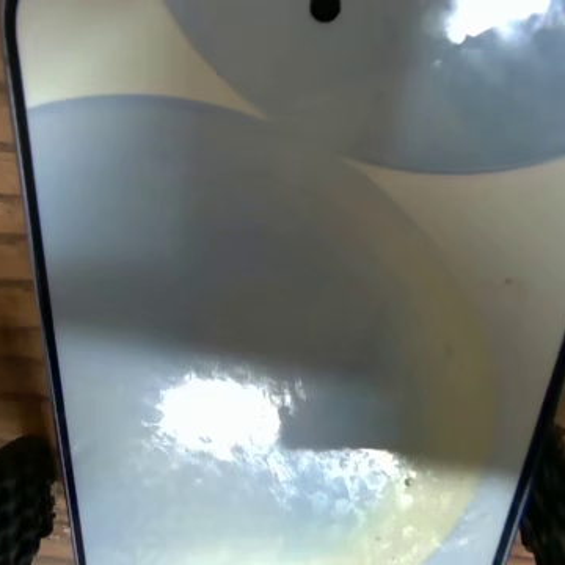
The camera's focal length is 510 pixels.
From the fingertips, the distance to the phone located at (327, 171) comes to 56 mm.
